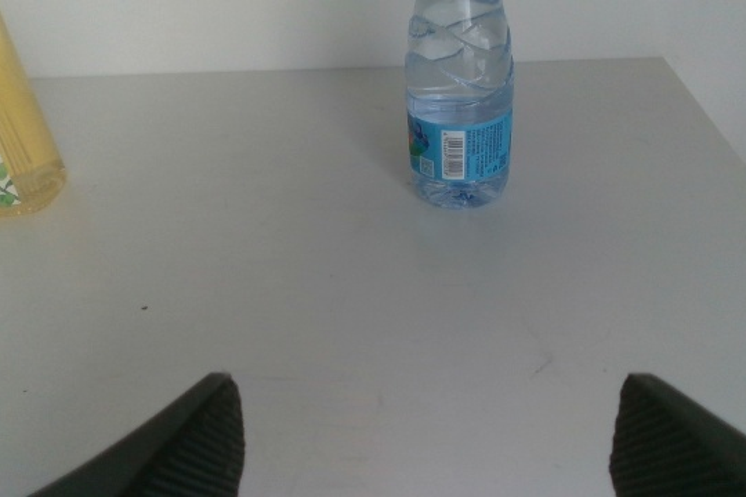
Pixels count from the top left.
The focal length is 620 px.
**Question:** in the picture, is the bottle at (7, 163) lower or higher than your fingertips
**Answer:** higher

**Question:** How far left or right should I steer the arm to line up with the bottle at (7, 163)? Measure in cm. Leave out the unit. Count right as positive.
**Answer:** -26.1

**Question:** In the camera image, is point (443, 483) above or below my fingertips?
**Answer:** below

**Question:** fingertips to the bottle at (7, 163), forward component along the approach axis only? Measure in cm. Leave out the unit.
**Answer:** 30.0

